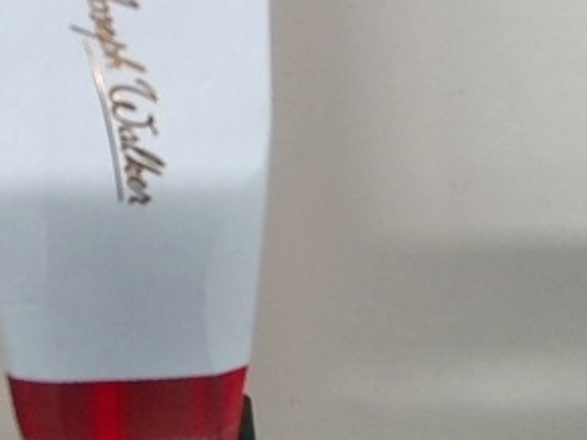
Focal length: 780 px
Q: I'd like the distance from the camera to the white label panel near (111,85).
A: 9.5 cm.
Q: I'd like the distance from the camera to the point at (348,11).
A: 21.8 cm.
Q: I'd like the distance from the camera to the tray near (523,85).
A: 22.6 cm.
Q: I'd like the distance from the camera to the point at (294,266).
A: 23.1 cm.
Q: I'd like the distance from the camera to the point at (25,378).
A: 9.9 cm.
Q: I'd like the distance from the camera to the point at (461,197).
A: 23.1 cm.
